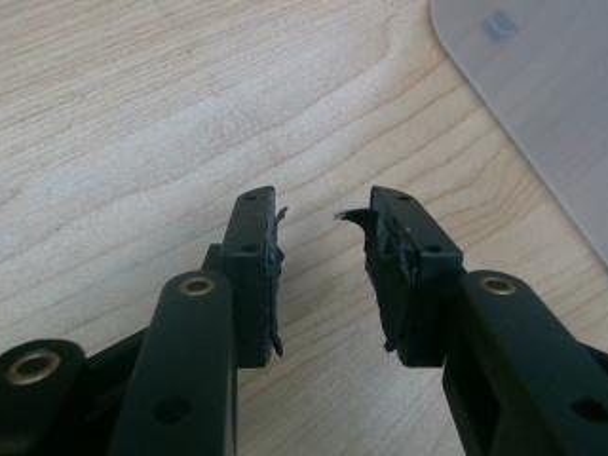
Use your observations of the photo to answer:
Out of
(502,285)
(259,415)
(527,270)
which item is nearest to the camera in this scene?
(502,285)

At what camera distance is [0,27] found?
0.126 meters

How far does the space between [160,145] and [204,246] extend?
34 mm

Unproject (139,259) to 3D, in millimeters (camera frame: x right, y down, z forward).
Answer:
(-47, 9, 116)

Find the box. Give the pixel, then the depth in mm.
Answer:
(597,124), 151 mm

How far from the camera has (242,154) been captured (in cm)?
12.9

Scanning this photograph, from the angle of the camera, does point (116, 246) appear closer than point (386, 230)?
No

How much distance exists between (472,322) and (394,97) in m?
0.095

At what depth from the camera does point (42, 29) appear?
12.8 centimetres

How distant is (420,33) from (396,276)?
0.346 feet

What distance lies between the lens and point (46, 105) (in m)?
0.123

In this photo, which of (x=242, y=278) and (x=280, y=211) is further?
(x=280, y=211)

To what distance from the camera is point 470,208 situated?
0.447ft

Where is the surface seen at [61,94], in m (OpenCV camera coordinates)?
(-0.074, -0.041, 0.124)

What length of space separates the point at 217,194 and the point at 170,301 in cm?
6.0

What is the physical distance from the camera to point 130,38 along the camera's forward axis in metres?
0.132

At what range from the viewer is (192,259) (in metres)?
0.119

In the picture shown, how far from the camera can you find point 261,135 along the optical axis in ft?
0.430
